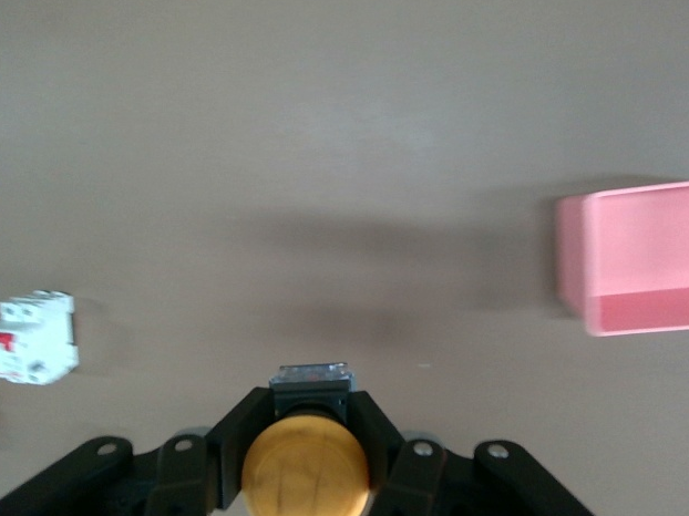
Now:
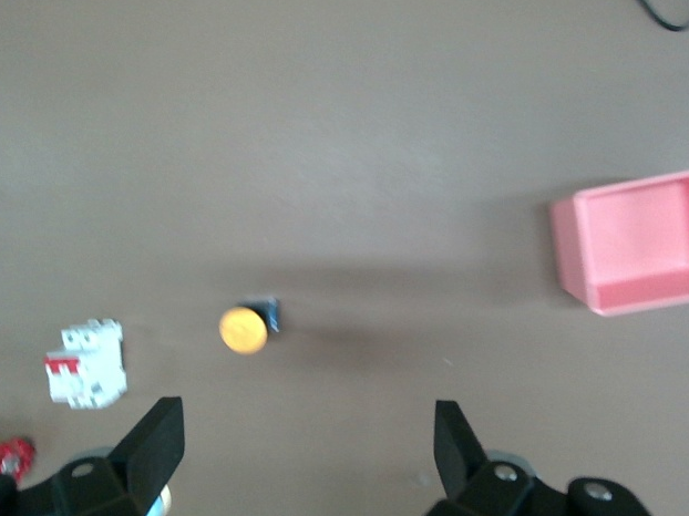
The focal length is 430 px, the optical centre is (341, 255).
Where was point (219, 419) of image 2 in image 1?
[174, 403]
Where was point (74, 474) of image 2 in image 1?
on the gripper
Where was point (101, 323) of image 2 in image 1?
[48, 295]
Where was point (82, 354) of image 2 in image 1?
[21, 329]
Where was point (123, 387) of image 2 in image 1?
[72, 362]
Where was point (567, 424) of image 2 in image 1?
[548, 442]
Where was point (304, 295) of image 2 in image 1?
[270, 280]
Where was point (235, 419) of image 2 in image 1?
[191, 405]
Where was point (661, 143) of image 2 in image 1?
out of view
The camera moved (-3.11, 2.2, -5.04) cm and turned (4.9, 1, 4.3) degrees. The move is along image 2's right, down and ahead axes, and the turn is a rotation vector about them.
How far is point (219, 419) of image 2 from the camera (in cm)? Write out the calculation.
Match in image 1: (174, 403)
Lens distortion: small
Without the rotation = (174, 403) rotated by (-4.9, -1, -4.3) degrees = (173, 460)
Parallax in x = 173 − 219 = -46 px
Pixels from centre = 173 − 341 = -168 px
Depth = (focal length × move right − pixels from centre × move ahead) ÷ parallax = (430 × (-3.11) − (-168) × (-5.04)) ÷ (-46) = (-1337.3 − 846.72) ÷ (-46) = -2184.02 ÷ (-46) = 47.5 cm
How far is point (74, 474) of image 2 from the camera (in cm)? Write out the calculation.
Match in image 1: it moves with the camera, so can't triangulate
Depth by eye ≈ 10.1 cm
